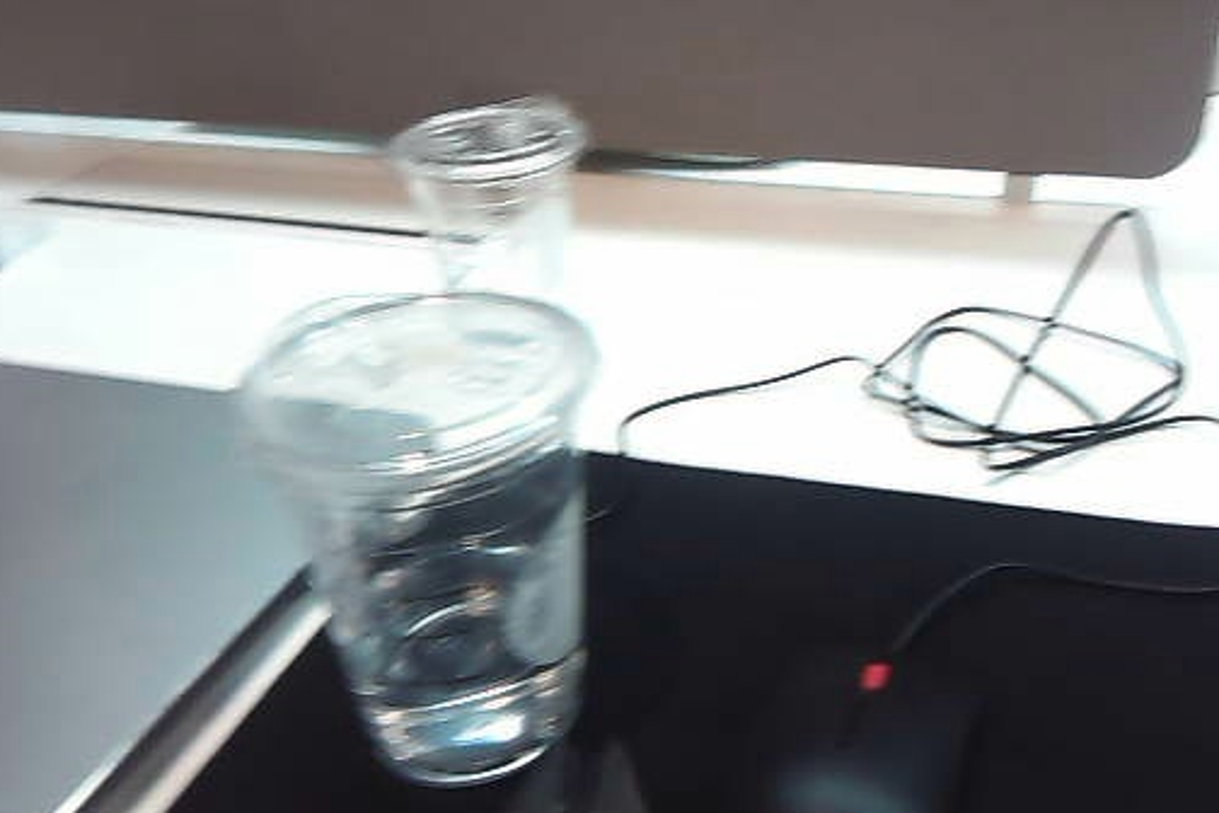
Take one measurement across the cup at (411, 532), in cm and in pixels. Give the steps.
True size ~ 14.0 cm
Opposite edges: (404, 776), (419, 295)
Size in the image = sqrt((419 - 404)**2 + (776 - 295)**2) = 481 px
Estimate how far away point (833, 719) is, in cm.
30.4
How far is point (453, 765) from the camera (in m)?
0.316
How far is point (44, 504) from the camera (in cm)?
43.2
